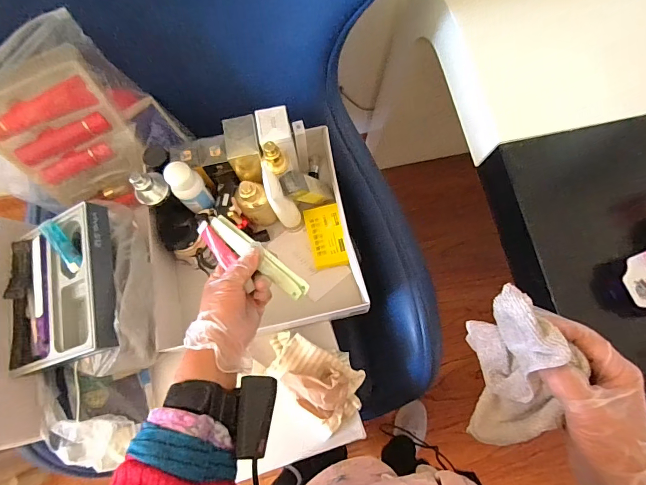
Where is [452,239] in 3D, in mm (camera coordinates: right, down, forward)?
(433, -9, 1261)

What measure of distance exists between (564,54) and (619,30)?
173 mm

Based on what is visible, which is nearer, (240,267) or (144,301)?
(240,267)

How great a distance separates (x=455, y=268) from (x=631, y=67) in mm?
725

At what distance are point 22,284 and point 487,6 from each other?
144.6 cm

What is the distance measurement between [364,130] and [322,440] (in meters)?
1.00

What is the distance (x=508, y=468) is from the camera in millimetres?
1116

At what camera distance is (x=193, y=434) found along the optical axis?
314 millimetres

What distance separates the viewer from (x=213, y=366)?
36.5cm

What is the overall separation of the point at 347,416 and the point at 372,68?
3.296 ft

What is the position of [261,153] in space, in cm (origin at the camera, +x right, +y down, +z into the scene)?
(-8.5, -12.4, 53.0)

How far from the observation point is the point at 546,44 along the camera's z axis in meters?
1.20

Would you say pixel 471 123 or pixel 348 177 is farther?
pixel 348 177

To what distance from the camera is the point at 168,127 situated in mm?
655

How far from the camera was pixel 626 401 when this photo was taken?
0.26 metres

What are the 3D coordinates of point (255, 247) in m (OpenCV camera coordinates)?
(-0.074, 0.006, 0.420)

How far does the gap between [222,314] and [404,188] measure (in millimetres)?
1038

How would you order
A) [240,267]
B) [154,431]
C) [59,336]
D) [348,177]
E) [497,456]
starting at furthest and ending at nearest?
[497,456] > [348,177] > [59,336] > [240,267] > [154,431]

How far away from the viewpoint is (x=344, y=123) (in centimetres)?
66.1

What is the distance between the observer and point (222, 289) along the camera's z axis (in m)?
0.40

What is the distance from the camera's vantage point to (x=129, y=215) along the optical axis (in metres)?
0.56

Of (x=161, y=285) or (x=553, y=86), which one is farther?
(x=553, y=86)

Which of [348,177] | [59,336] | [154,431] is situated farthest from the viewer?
[348,177]
